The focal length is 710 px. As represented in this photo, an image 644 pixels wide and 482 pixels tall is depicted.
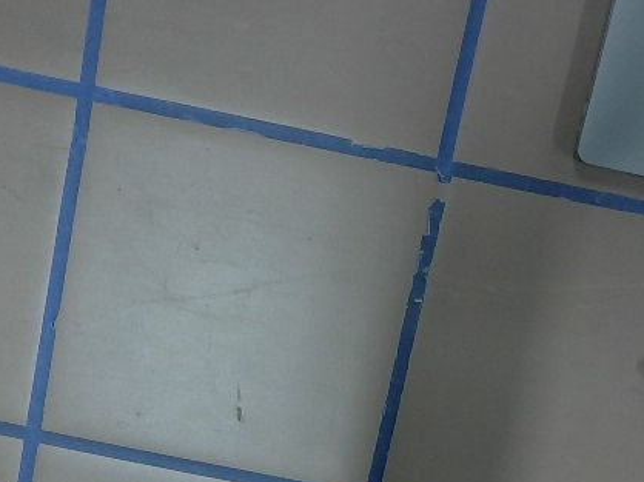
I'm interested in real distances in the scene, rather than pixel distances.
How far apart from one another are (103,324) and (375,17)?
0.901ft

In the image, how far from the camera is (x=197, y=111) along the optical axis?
1.570 ft

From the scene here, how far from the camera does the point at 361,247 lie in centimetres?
48.2

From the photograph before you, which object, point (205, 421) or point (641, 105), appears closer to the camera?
point (641, 105)

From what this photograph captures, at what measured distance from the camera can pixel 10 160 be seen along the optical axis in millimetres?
487

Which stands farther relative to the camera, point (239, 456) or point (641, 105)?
point (239, 456)

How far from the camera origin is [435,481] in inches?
19.43

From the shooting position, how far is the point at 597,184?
18.54 inches

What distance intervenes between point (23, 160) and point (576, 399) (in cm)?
41.0

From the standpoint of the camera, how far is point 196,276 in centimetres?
48.8

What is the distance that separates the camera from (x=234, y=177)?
48.2cm

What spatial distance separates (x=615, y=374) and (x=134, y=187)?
1.156 ft

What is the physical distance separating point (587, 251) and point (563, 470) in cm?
15.6

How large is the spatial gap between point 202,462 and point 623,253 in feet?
1.066

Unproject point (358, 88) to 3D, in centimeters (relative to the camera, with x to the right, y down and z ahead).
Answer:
(2.4, -10.0, 47.3)

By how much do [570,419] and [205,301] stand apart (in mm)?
267

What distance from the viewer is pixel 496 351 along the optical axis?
484 millimetres

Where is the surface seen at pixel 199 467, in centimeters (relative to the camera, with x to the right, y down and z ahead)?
(-8.7, 16.1, 50.0)

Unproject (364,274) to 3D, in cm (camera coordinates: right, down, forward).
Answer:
(2.9, 2.3, 48.3)

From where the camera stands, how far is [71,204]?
488 millimetres
